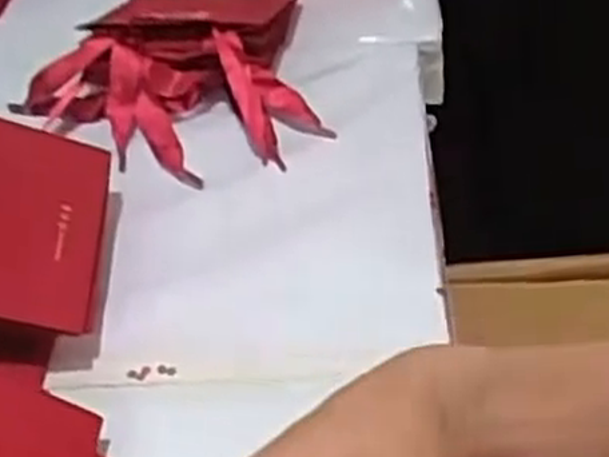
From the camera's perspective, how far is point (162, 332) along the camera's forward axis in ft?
1.966

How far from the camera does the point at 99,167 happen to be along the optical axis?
0.656 m

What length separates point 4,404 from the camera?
0.522m

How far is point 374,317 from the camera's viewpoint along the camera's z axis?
0.607 m

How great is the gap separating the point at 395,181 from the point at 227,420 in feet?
0.684

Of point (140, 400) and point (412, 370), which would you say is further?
point (140, 400)

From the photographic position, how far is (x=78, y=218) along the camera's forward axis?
0.622 m

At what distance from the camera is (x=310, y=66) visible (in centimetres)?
77.7

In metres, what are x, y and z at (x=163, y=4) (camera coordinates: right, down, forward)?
(-0.120, -0.191, 0.895)

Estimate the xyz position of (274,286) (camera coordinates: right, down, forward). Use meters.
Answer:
(-0.018, 0.035, 0.623)

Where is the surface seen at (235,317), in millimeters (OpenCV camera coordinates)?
(-40, 52, 605)

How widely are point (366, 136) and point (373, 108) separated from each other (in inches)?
1.25

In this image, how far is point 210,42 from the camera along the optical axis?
2.406 feet

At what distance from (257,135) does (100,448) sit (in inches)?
10.05

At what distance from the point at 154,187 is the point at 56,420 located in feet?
0.707

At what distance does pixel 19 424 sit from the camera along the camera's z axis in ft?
1.703

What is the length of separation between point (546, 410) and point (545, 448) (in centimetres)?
1.3

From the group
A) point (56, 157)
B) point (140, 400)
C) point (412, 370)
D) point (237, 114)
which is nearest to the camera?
point (412, 370)

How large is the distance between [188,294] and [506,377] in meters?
0.298

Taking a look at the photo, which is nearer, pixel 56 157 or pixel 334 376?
pixel 334 376

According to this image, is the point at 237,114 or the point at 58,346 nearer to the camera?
the point at 58,346

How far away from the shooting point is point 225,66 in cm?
73.4

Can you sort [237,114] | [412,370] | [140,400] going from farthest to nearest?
1. [237,114]
2. [140,400]
3. [412,370]
